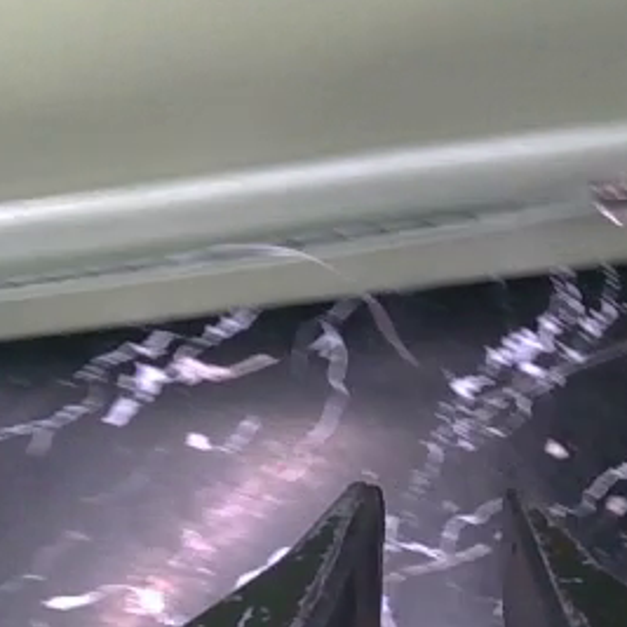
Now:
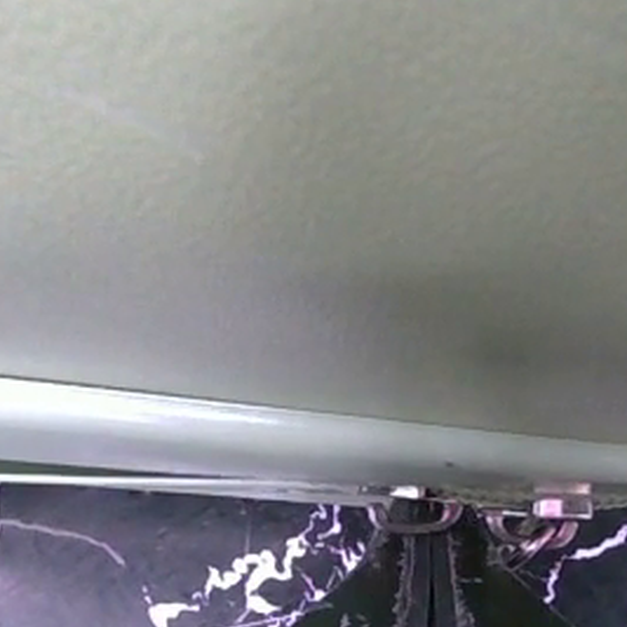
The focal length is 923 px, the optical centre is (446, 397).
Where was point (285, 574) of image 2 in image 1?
[545, 344]
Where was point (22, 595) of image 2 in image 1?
[367, 391]
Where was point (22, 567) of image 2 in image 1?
[362, 372]
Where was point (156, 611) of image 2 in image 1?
[459, 386]
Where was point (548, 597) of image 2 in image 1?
on the gripper
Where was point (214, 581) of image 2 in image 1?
[496, 358]
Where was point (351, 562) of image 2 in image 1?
on the gripper
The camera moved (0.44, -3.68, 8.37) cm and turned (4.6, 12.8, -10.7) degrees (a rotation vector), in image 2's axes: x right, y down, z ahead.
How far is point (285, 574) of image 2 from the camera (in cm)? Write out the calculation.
Same point in image 1: (545, 344)
Lens distortion: small
Without the rotation = (545, 344) rotated by (-4.6, -12.8, 10.7) degrees = (340, 418)
Disparity in y = 418 - 574 = -156 px
Pixels from centre = 418 - 397 = 21 px
Depth = (focal length * move down - pixels from centre * move ahead) / disparity = (923 * (-3.68) - 21 * 8.37) / (-156) = (-3396.64 - 175.77) / (-156) = -3572.41 / (-156) = 22.9 cm
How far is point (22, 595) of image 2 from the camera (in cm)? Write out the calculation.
Same point in image 1: (367, 391)
Lens distortion: small
Without the rotation = (367, 391) rotated by (-4.6, -12.8, 10.7) degrees = (148, 431)
Disparity in y = 431 - 595 = -164 px
Pixels from centre = 431 - 397 = 34 px
Depth = (focal length * move down - pixels from centre * move ahead) / disparity = (923 * (-3.68) - 34 * 8.37) / (-164) = (-3396.64 - 284.58) / (-164) = -3681.22 / (-164) = 22.4 cm
